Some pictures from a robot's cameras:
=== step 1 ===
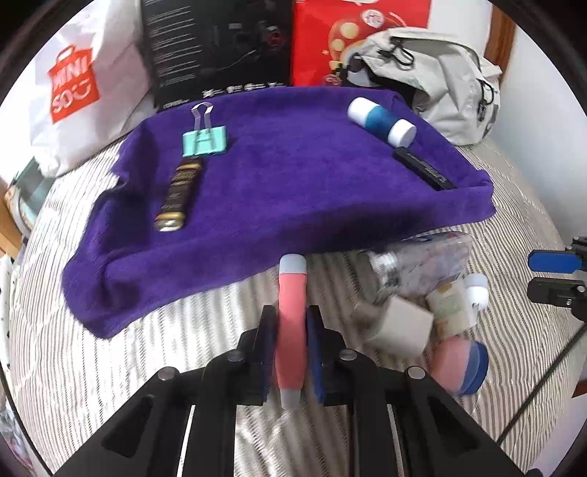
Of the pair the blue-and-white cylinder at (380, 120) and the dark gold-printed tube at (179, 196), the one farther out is the blue-and-white cylinder.
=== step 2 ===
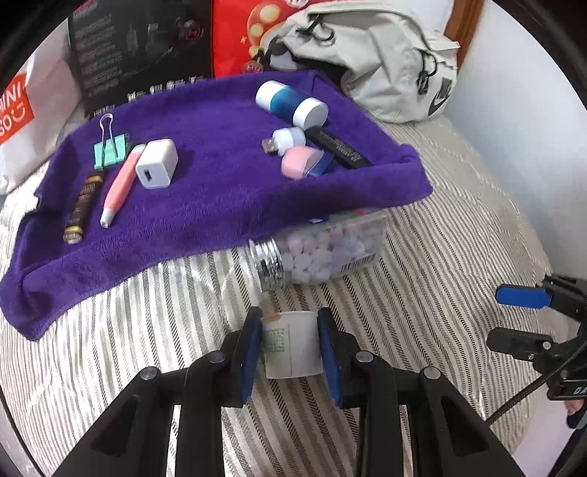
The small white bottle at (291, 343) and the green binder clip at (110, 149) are 24.1 cm apart.
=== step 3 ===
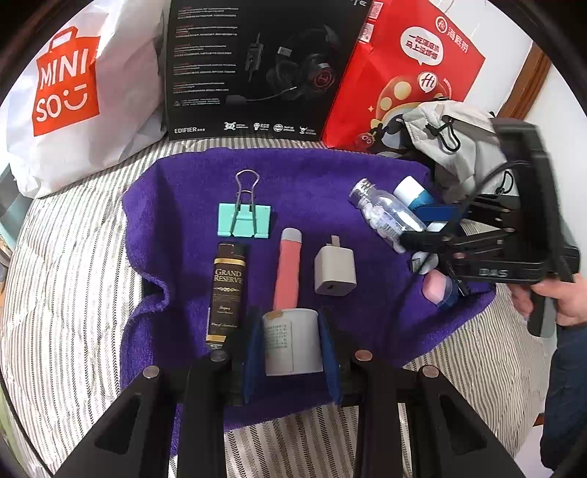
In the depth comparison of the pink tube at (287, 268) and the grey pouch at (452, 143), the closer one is the pink tube.
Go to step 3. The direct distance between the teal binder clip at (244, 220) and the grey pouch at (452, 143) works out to 26.9 cm.
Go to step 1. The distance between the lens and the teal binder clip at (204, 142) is 18.8 cm.
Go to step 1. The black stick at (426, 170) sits 18.3 cm from the camera.
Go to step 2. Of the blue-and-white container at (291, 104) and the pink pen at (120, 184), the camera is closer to the pink pen.
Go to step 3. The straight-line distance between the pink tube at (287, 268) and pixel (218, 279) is 5.1 cm.
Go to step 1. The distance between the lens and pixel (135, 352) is 11.0 cm.
